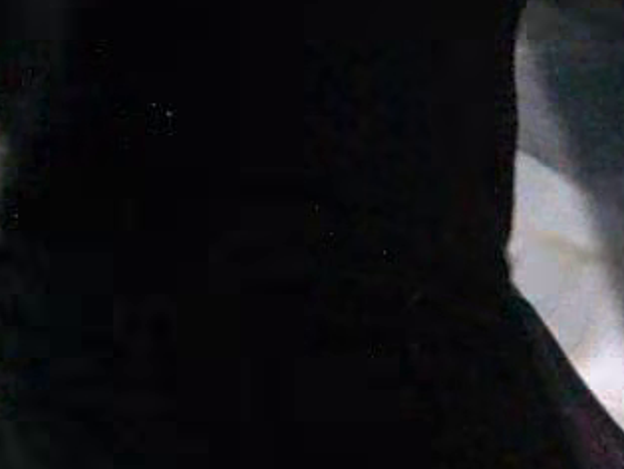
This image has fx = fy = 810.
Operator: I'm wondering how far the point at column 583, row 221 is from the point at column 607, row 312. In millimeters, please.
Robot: 104 mm.
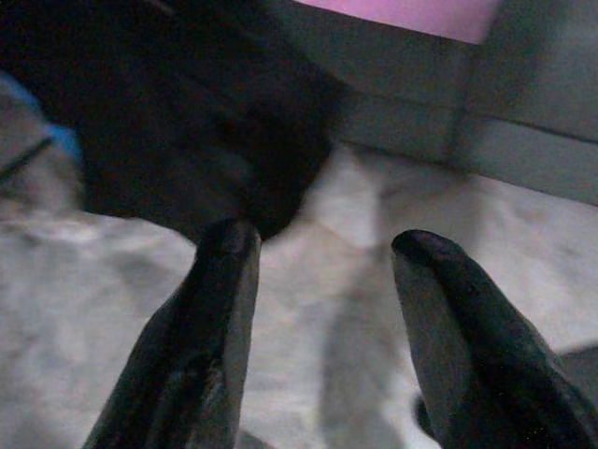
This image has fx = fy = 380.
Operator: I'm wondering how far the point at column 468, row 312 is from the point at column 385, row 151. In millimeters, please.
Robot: 899 mm.
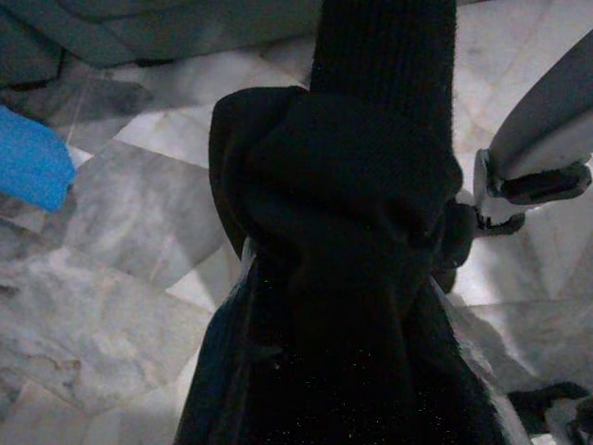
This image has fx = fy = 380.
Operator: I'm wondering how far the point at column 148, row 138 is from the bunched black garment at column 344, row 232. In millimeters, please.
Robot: 1016 mm.
